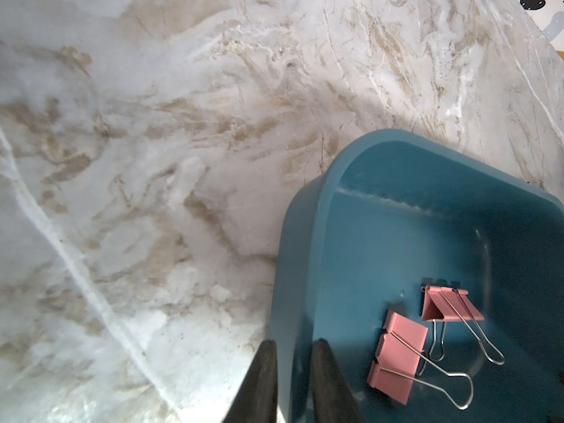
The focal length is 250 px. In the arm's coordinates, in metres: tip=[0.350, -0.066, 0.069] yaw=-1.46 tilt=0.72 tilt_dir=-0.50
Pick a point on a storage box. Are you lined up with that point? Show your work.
Storage box: at (404, 232)
Going straight down, the gripper lands at: (252, 309)
Error right in the picture: about 0.124 m
Error up in the picture: about 0.045 m
Picture right, in the arm's axes = (cos(yaw), sin(yaw)) = (cos(-1.46), sin(-1.46)) = (0.111, -0.994)
Picture up, in the arm's axes = (-sin(yaw), cos(yaw)) = (0.994, 0.111)
Move = error right * picture right + error up * picture up = 0.124 * (0.111, -0.994) + 0.045 * (0.994, 0.111) = (0.058, -0.118) m
New position = tip + move = (0.350, -0.066) + (0.058, -0.118) = (0.408, -0.184) m
Length of the move = sqrt(0.058^2 + (-0.118)^2) = 0.131 m
Lined up (within 0.02 m)? 0.131 >= 0.02, so no
